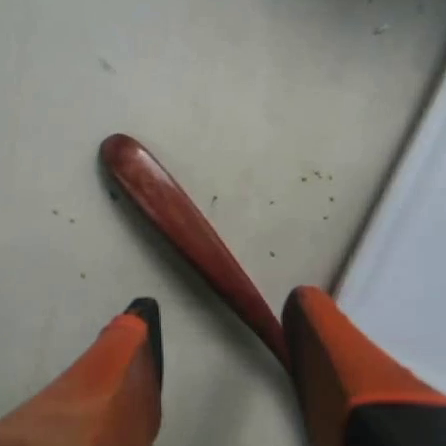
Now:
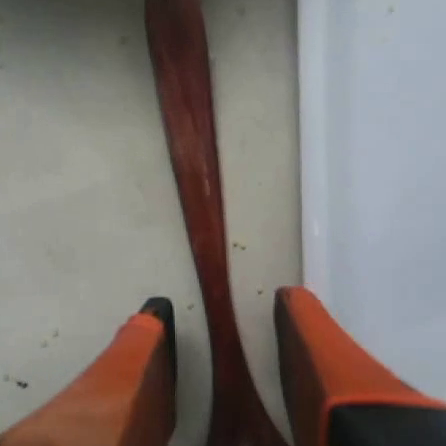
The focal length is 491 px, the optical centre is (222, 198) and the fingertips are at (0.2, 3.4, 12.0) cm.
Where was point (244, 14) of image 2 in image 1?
[420, 10]
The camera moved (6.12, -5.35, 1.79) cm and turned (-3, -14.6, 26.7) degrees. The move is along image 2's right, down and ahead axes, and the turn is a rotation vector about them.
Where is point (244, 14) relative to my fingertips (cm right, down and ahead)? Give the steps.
In image 1: (420, 10)
Lens distortion: small
With the camera's turn undone = (420, 10) rotated by (3, 14.6, -26.7) degrees = (452, -156)
Disparity in x = 452 - 244 = 208 px
Pixels from centre = 452 - 222 = 230 px
Depth = (focal length × move right - pixels from centre × move ahead) / disparity = (491 × 6.12 - 230 × 1.79) / 208 = (3004.92 - 411.7) / 208 = 2593.22 / 208 = 12.5 cm
Right of the camera = (x - centre x) × depth / focal length = (244 - 222) × 12.5 / 491 = 0.6 cm
Down from the camera = (y - centre y) × depth / focal length = (14 - 198) × 12.5 / 491 = -4.7 cm
Offset = (right, down, depth) - fingertips = (0.6, -4.7, 12.5) - (0.2, 3.4, 12.0) = (0.4, -8.1, 0.5) cm
Between the fingers? no
